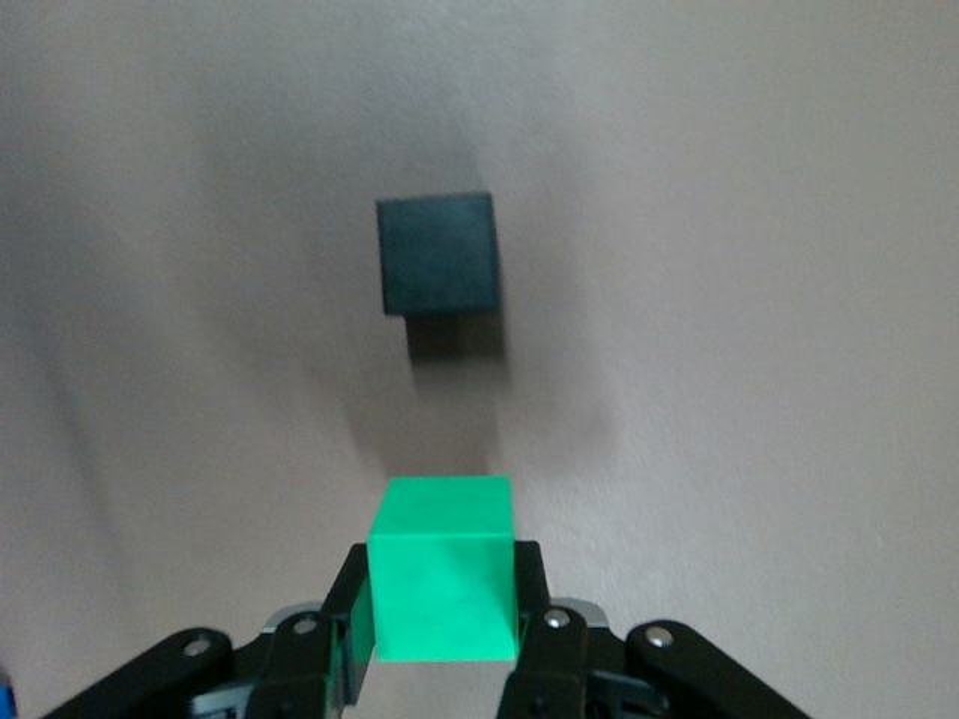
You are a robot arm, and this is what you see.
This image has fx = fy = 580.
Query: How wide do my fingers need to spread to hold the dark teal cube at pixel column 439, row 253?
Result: Probably around 3.3 centimeters.
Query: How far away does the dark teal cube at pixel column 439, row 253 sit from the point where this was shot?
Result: Around 16.6 centimeters.
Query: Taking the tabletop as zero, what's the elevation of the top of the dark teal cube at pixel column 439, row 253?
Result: It reaches 4.0 centimeters.
